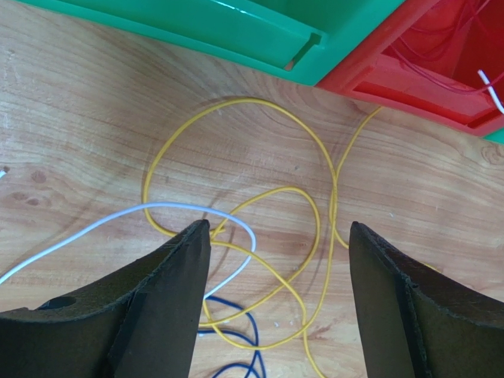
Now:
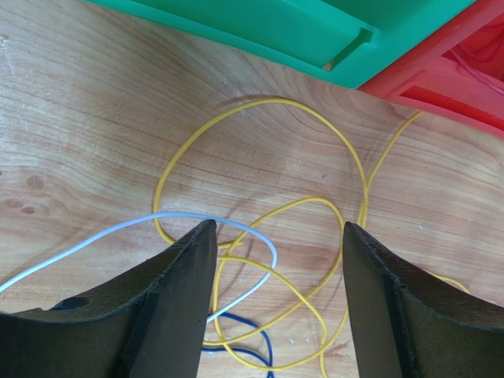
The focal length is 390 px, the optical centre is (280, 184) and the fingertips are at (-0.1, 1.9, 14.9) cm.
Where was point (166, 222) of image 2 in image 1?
[155, 211]
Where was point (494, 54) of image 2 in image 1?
[442, 54]
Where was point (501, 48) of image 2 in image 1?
[449, 49]
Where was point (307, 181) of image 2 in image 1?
[281, 172]
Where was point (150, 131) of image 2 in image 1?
[138, 130]
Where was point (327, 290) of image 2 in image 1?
[306, 275]
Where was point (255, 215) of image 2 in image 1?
[235, 204]
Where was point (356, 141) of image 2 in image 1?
[324, 135]
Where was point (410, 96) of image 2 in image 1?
[363, 91]
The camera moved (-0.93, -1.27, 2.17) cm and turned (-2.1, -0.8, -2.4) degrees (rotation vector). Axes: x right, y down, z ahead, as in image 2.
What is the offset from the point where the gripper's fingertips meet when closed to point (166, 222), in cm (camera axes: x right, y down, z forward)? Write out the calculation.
Same point in image 1: (155, 211)
Lens distortion: small
With the camera's turn undone = (155, 211) rotated by (2.1, 0.8, 2.4) degrees = (160, 191)
Disparity in y = 191 - 222 = -31 px
Pixels from centre = 191 - 184 = 7 px
Depth = (focal length * move down - pixels from centre * move ahead) / disparity = (390 * (-1.27) - 7 * 2.17) / (-31) = (-495.3 - 15.19) / (-31) = -510.49 / (-31) = 16.5 cm
Right of the camera = (x - centre x) * depth / focal length = (166 - 280) * 16.5 / 390 = -4.8 cm
Down from the camera = (y - centre y) * depth / focal length = (222 - 184) * 16.5 / 390 = 1.6 cm
From the fingertips = (right, down, depth) - fingertips = (-4.8, 1.6, 16.5) - (-0.1, 1.9, 14.9) = (-4.7, -0.3, 1.6) cm
Between the fingers? maybe
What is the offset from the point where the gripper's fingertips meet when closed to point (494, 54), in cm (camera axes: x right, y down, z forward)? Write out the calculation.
Same point in image 1: (442, 54)
Lens distortion: small
With the camera's turn undone = (442, 54) rotated by (2.1, 0.8, 2.4) degrees = (456, 44)
Disparity in x = 456 - 494 = -38 px
Pixels from centre = 456 - 280 = 176 px
Depth = (focal length * move right - pixels from centre * move ahead) / disparity = (390 * (-0.93) - 176 * 2.17) / (-38) = (-362.7 - 381.92) / (-38) = -744.62 / (-38) = 19.6 cm
Right of the camera: about 10.9 cm
Down from the camera: about -6.6 cm
From the fingertips = (right, down, depth) - fingertips = (10.9, -6.6, 19.6) - (-0.1, 1.9, 14.9) = (11.0, -8.5, 4.7) cm
Between the fingers? no
